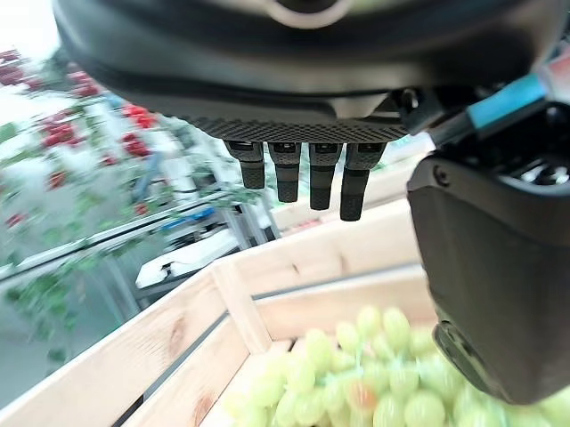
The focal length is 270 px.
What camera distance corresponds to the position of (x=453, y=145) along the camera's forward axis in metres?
0.06

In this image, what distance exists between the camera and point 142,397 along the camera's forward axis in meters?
0.26

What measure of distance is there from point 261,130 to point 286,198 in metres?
0.10

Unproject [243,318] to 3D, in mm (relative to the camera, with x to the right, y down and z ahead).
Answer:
(-76, 132, 371)

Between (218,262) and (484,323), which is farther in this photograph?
(218,262)

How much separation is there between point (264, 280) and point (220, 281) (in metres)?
0.06

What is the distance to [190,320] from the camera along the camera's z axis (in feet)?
1.06

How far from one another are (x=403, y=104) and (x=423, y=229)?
0.110 feet

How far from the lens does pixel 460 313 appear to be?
76 mm

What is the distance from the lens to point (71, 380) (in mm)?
219

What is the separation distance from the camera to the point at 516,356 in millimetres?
72

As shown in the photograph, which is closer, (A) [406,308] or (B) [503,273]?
(B) [503,273]

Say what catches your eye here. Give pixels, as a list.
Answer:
- green grapes [374,382]

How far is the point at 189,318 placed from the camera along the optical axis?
324mm

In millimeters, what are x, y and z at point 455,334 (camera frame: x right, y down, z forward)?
(48, 34, 83)

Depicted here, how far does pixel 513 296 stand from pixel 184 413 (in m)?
0.33

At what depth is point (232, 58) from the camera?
0.05 m
